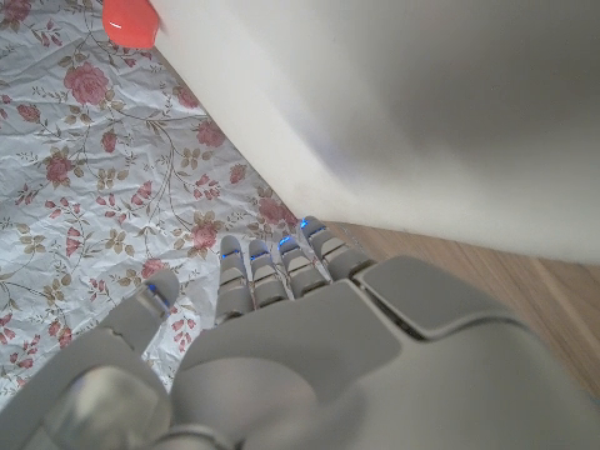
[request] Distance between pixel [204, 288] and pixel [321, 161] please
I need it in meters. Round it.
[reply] 0.42 m
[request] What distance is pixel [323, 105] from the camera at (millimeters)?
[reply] 183 mm
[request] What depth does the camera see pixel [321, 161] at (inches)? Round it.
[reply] 10 in
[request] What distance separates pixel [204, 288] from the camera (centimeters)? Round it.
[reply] 57 cm
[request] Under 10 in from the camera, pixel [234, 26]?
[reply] yep
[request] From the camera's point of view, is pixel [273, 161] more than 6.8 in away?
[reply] yep
